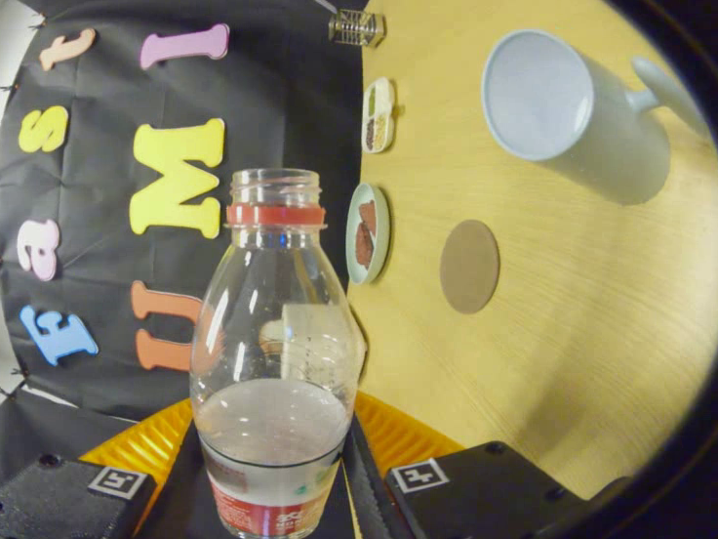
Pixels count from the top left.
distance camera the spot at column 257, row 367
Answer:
0.084 meters
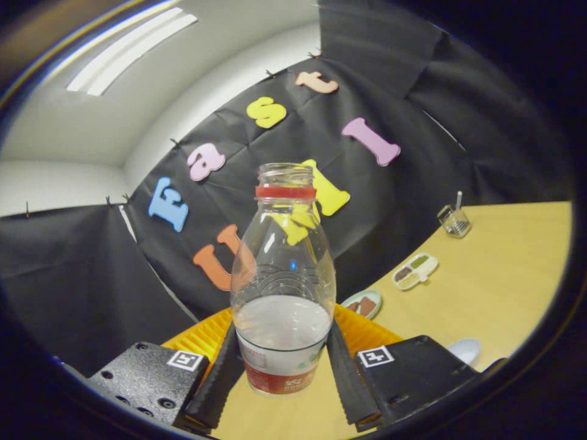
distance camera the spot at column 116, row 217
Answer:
0.964 meters
